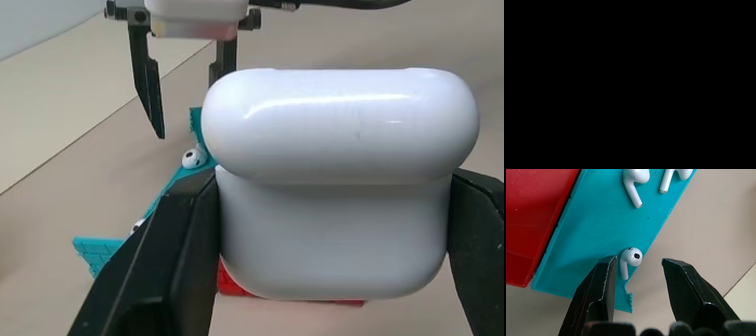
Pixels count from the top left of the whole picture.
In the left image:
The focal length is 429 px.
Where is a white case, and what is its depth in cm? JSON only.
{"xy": [338, 181], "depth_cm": 7.8}
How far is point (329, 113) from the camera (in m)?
0.073
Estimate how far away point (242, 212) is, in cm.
8.7
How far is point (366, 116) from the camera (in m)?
0.073
